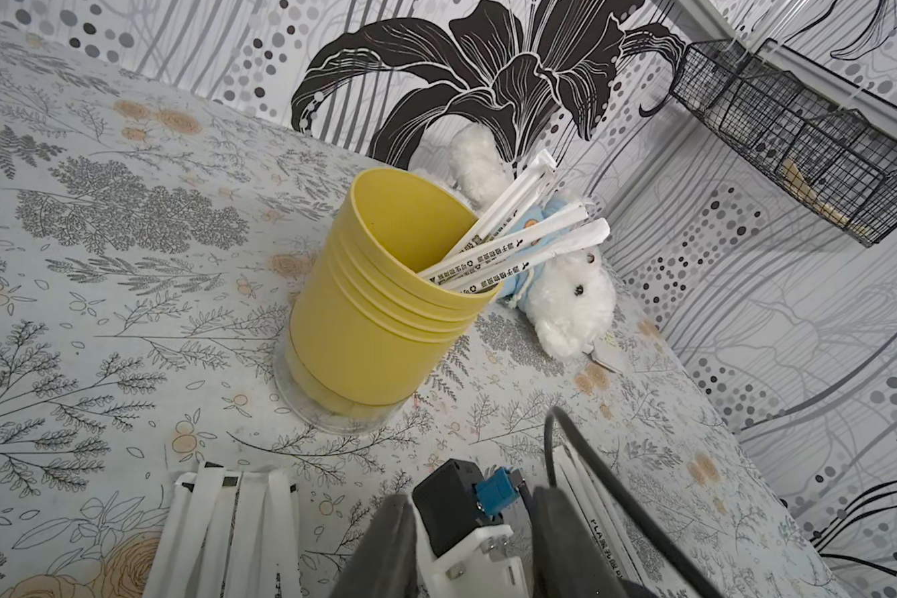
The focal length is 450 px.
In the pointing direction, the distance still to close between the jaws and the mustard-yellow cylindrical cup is 16 cm.
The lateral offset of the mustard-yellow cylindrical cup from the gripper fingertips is 5 cm to the left.
